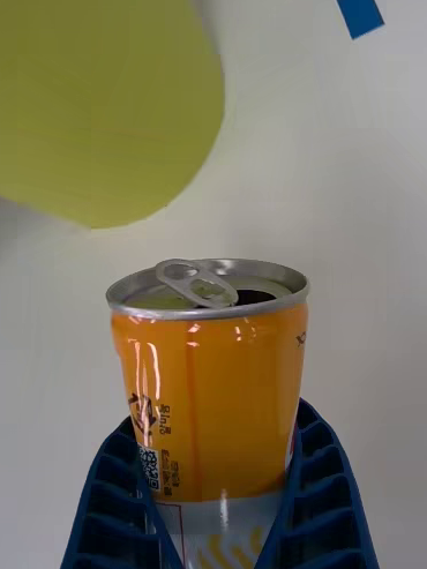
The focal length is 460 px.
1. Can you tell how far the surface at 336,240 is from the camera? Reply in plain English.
The surface at 336,240 sits about 9.3 inches away.
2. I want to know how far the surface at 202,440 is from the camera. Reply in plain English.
4.0 inches or so.
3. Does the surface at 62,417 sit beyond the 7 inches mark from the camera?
Yes
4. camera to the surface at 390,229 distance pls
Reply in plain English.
About 8.9 inches.
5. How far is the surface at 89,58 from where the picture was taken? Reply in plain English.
Depth: 7.2 inches.
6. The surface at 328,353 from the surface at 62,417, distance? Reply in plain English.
Just about 6.6 inches.
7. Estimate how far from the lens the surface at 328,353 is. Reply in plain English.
About 8.8 inches from the camera.
